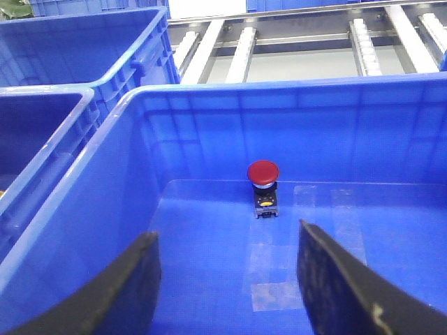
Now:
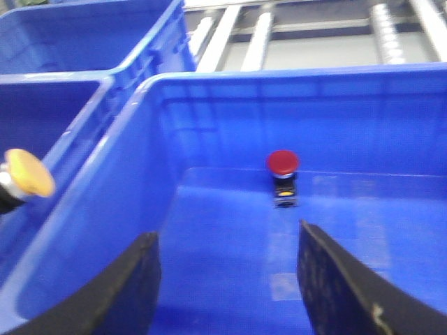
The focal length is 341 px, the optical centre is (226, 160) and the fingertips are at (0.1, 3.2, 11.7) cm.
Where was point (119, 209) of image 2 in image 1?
[99, 221]
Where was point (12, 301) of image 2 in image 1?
out of view
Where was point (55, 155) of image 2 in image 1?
[33, 168]
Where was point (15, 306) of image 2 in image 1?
out of view
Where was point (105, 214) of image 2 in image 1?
[84, 227]
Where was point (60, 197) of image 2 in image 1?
[37, 209]
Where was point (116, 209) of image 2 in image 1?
[95, 221]
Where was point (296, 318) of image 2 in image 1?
[274, 328]
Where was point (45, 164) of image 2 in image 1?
[22, 177]
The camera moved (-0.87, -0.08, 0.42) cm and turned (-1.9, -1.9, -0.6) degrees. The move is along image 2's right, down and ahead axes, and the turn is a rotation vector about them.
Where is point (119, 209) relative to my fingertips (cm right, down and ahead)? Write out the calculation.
Match in image 1: (99, 221)
Lens distortion: small
With the camera's turn undone = (99, 221) rotated by (1.9, 1.9, 0.6) degrees = (112, 208)
Disparity in x = 112 − 119 = -7 px, too small to triangulate
Estimated depth ≈ 35.4 cm
Right of the camera = (x − centre x) × depth / focal length = (119 − 226) × 35.4 / 341 = -11.1 cm
Down from the camera = (y − centre y) × depth / focal length = (209 − 160) × 35.4 / 341 = 5.1 cm
Offset = (right, down, depth) − fingertips = (-11.1, 5.1, 35.4) − (0.1, 3.2, 11.7) = (-11.2, 1.9, 23.7) cm
Between the fingers? no
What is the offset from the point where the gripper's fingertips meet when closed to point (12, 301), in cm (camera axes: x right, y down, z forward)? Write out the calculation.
Match in image 1: out of view, so can't triangulate
Estimated depth ≈ 23.5 cm
Right of the camera ≈ -14.6 cm
Down from the camera ≈ 9.6 cm
Offset = (right, down, depth) − fingertips = (-14.6, 9.6, 23.5) − (0.1, 3.2, 11.7) = (-14.7, 6.4, 11.8) cm
Between the fingers? no
